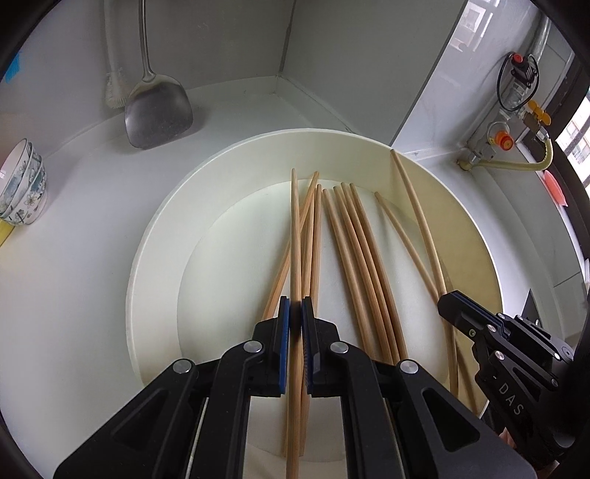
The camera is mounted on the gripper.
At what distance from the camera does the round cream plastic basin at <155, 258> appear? Looks like 121 mm.
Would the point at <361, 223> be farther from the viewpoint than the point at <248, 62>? No.
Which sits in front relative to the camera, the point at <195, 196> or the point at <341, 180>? Should be the point at <195, 196>.
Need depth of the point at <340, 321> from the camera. Approximately 168 mm.
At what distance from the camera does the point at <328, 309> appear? Looks like 171 mm.
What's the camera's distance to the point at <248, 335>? 152 mm or so.
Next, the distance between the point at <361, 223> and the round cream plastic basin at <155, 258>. Approximately 178 mm.
